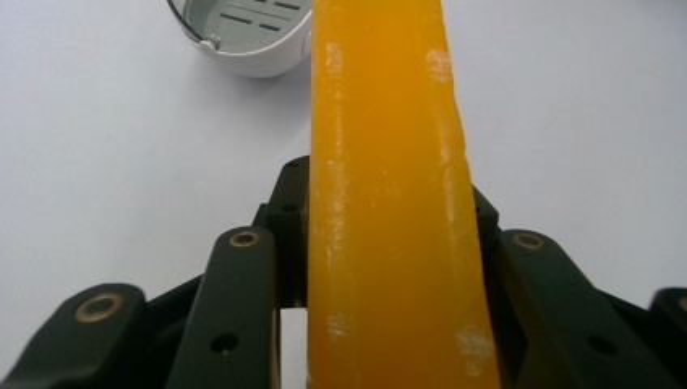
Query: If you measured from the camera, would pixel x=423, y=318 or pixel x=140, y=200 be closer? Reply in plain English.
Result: Pixel x=423, y=318 is closer.
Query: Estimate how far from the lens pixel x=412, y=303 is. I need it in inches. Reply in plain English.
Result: 2.6 inches from the camera.
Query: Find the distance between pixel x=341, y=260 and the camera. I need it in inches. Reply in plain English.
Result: 2.7 inches.
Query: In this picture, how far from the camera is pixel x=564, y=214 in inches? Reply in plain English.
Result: About 8.4 inches.
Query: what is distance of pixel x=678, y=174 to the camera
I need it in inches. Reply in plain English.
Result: Its depth is about 8.6 inches.
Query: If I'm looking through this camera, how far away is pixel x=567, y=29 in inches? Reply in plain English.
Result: 9.4 inches or so.
